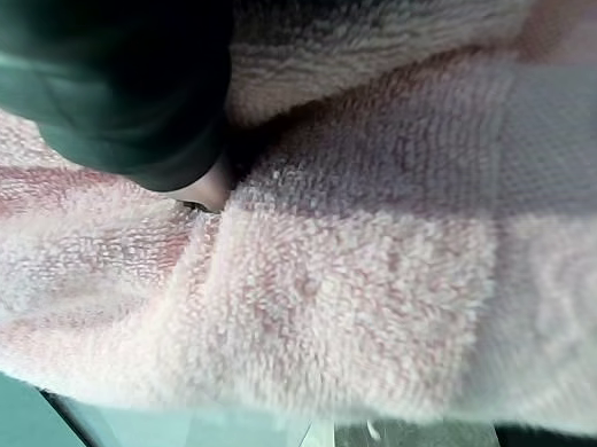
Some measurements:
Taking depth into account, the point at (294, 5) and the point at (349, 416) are 9.7 centimeters apart.
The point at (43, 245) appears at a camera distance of 9.0 centimeters.
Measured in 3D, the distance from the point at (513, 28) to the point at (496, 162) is 3.2 centimeters.
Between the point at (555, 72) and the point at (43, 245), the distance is 13.5 centimeters.
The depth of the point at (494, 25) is 8.9 centimeters.
